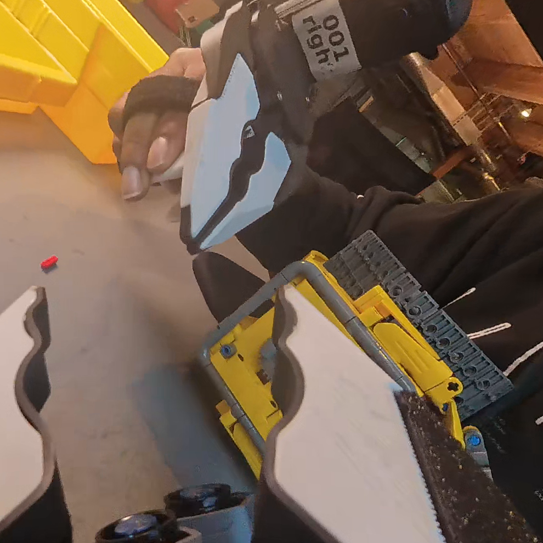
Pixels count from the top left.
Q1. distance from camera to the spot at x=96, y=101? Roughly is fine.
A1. about 41 cm

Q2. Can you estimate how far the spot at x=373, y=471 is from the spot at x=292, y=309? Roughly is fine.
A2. about 6 cm

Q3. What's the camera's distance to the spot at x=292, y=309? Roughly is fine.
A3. about 12 cm

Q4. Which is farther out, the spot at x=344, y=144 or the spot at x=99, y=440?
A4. the spot at x=344, y=144

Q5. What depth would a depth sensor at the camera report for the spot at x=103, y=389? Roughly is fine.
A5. about 23 cm

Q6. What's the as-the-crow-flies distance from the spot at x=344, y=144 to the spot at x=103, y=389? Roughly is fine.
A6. about 145 cm

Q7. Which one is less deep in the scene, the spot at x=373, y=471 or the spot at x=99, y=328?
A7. the spot at x=373, y=471

